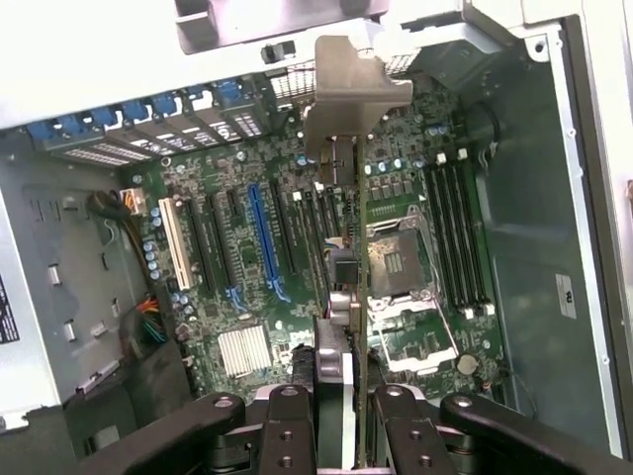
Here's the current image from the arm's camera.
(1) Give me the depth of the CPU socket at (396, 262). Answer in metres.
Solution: about 0.372m
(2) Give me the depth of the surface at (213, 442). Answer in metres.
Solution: about 0.092m
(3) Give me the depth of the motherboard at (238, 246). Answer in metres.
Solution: about 0.370m
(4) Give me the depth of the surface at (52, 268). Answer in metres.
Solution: about 0.251m
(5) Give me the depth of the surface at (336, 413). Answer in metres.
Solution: about 0.119m
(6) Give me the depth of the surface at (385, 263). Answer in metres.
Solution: about 0.372m
